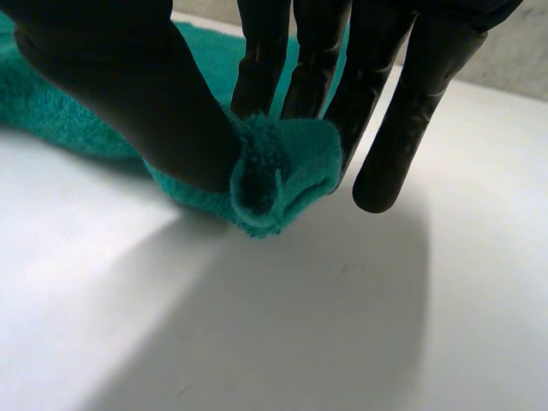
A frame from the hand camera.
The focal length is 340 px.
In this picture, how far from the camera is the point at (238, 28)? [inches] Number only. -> 25.0
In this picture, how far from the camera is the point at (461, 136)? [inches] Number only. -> 15.0
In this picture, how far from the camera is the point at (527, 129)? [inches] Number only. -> 16.4
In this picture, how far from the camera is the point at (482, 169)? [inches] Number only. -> 13.0
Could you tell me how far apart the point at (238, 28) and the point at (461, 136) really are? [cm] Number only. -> 45.4
